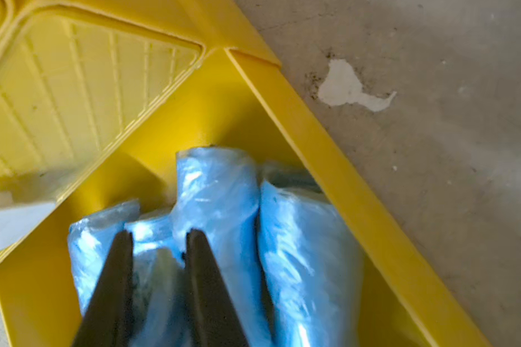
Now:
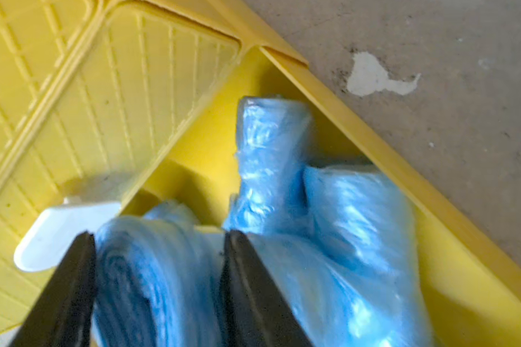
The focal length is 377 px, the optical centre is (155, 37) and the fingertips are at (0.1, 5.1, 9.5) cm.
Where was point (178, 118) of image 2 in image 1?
[126, 119]
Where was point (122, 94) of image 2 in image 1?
[54, 99]
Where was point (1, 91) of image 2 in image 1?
out of view
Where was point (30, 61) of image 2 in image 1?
out of view
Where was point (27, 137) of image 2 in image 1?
out of view
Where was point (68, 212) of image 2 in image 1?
out of view
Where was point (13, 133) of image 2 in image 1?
out of view
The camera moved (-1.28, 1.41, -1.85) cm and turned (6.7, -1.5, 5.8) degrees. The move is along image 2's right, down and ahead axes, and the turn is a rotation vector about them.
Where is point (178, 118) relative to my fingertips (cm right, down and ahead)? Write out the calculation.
Same point in image 1: (126, 119)
Lens distortion: small
Corrected for the turn = (126, 119) rotated by (-6.7, 1.5, -5.8) degrees = (146, 169)
Parallax in y = 169 - 118 = 51 px
Pixels from centre = 169 - 37 = 132 px
Depth = (focal length * move down - pixels from centre * move ahead) / parallax = (377 * 1.41 - 132 * (-1.85)) / 51 = (531.57 - (-244.2)) / 51 = 775.77 / 51 = 15.2 cm
Right of the camera: about 0.9 cm
Down from the camera: about 3.1 cm
Offset = (right, down, depth) - fingertips = (0.9, 3.1, 15.2) - (0.1, 5.1, 9.5) = (0.8, -2.0, 5.7) cm
Between the fingers? no
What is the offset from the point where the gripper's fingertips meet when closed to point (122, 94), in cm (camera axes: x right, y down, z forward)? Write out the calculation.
Same point in image 1: (54, 99)
Lens distortion: small
Corrected for the turn = (54, 99) rotated by (-6.7, 1.5, -5.8) degrees = (71, 154)
Parallax in y = 154 - 94 = 60 px
Pixels from centre = 154 - 37 = 117 px
Depth = (focal length * move down - pixels from centre * move ahead) / parallax = (377 * 1.41 - 117 * (-1.85)) / 60 = (531.57 - (-216.45)) / 60 = 748.02 / 60 = 12.5 cm
Right of the camera = (x - centre x) * depth / focal length = (122 - 155) * 12.5 / 377 = -1.1 cm
Down from the camera = (y - centre y) * depth / focal length = (94 - 37) * 12.5 / 377 = 1.9 cm
Offset = (right, down, depth) - fingertips = (-1.1, 1.9, 12.5) - (0.1, 5.1, 9.5) = (-1.2, -3.2, 3.0) cm
Between the fingers? no
